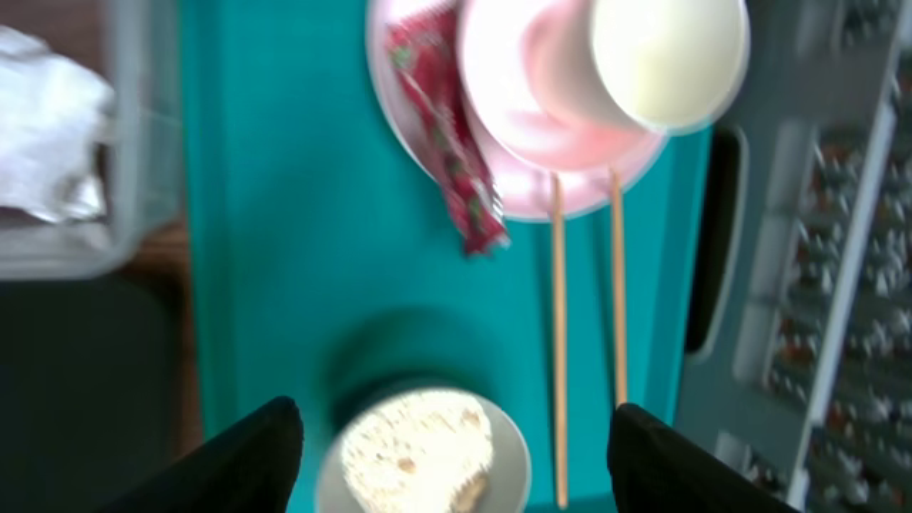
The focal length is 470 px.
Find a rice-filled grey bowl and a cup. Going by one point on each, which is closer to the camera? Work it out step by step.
Rice-filled grey bowl: pixel (517, 469), depth ≈ 27.7 cm
Cup: pixel (637, 63), depth ≈ 19.0 cm
Depths: 19.0 < 27.7
Closer: cup
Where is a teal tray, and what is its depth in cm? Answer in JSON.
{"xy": [346, 301], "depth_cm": 27.4}
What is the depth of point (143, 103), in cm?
15.3
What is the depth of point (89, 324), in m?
0.244
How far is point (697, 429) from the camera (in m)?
0.308
